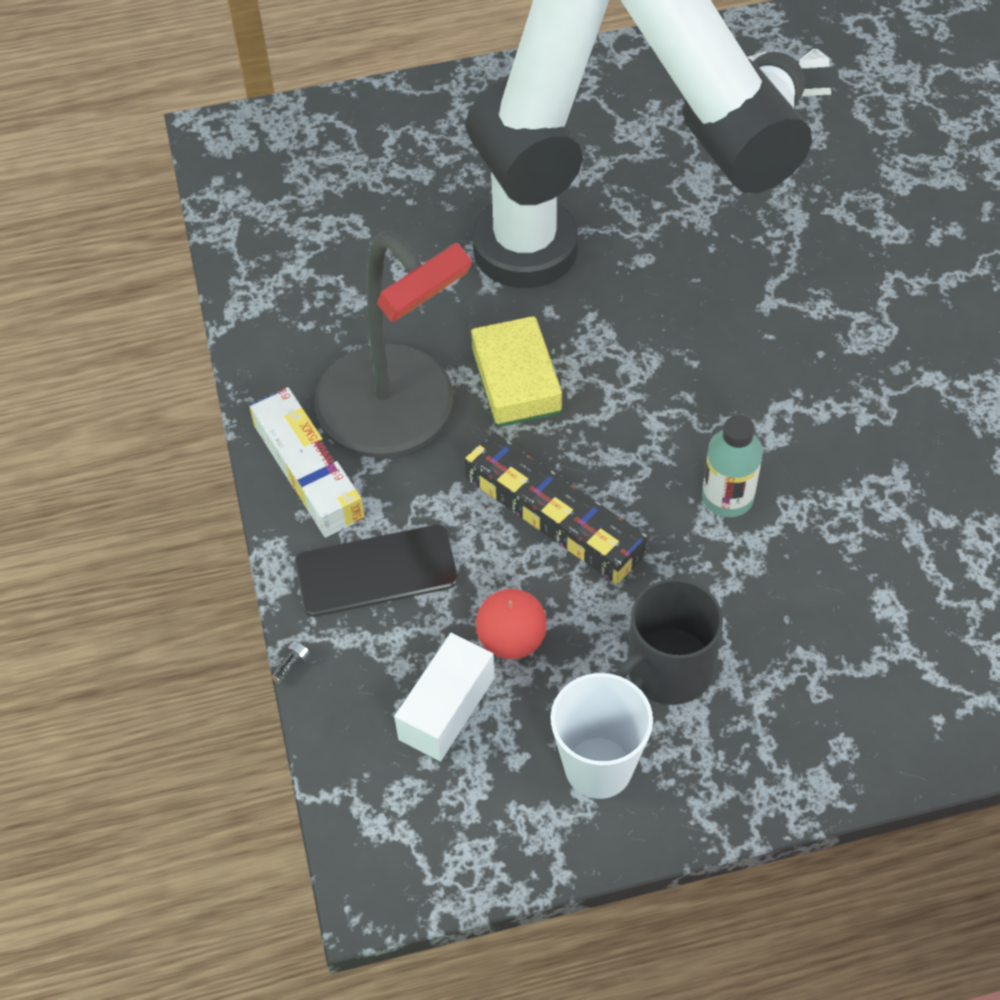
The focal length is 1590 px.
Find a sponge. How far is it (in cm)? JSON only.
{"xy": [516, 371], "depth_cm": 169.9}
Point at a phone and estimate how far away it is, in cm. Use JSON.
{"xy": [375, 570], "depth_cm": 159.6}
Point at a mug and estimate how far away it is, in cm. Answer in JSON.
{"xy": [673, 631], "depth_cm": 155.3}
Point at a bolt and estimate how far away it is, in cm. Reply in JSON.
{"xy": [292, 659], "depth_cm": 153.3}
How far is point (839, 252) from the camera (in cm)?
183.5
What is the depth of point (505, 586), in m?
1.592
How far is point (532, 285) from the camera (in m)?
1.808
